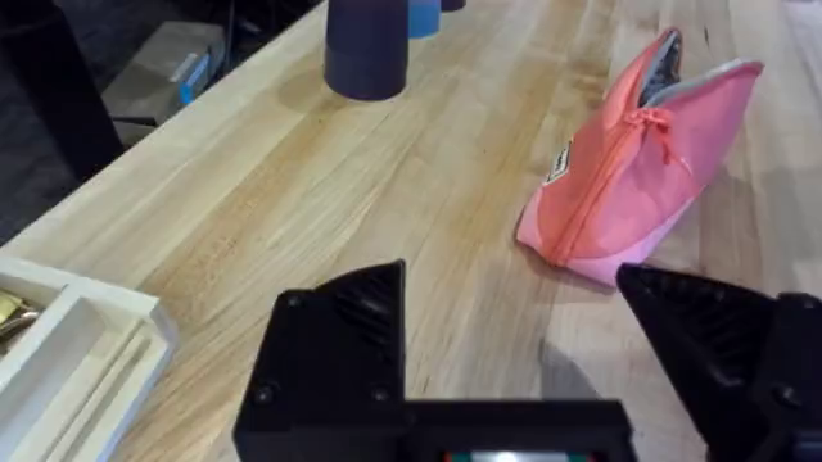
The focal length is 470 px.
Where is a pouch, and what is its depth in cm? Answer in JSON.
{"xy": [642, 162], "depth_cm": 26.6}
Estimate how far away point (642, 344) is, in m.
0.284
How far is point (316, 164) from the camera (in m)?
0.351
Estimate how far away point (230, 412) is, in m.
0.232
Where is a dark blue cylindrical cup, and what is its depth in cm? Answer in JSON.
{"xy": [366, 45], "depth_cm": 37.7}
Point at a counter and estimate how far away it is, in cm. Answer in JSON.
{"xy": [321, 218], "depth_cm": 31.8}
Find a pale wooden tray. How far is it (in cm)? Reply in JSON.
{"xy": [76, 340], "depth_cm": 22.1}
